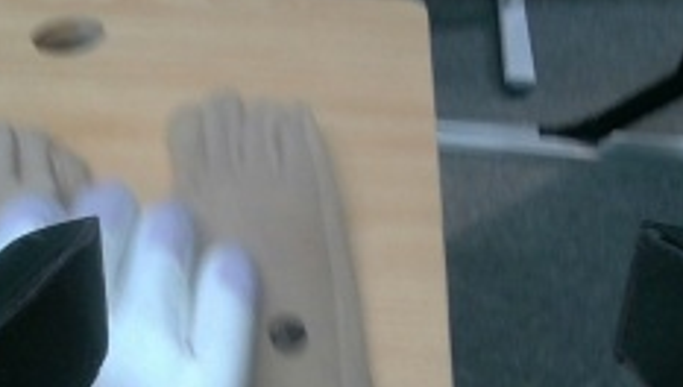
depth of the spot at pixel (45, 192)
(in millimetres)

303

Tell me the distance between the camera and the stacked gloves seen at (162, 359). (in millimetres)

204

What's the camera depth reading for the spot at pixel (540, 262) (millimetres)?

1105

